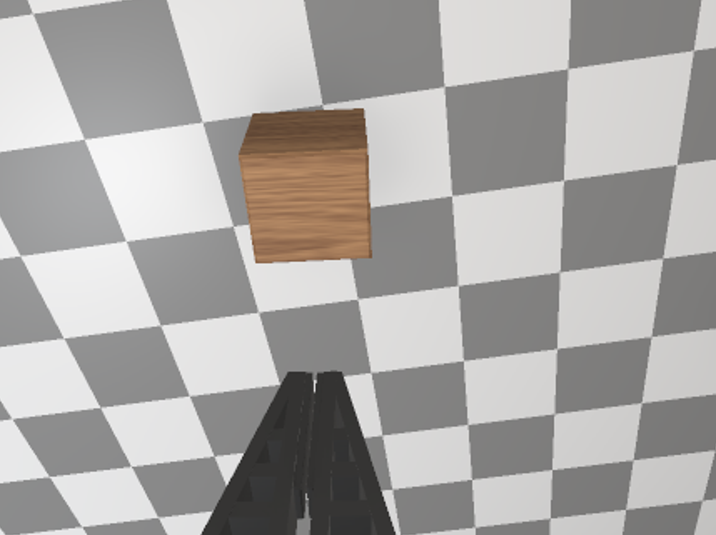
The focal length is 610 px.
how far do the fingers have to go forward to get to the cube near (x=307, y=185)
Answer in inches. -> 4.4 in
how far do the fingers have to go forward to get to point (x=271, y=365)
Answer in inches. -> 6.2 in
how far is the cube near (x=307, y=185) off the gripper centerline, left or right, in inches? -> 0.4 in left
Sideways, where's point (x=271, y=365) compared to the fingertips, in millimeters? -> 40 mm left
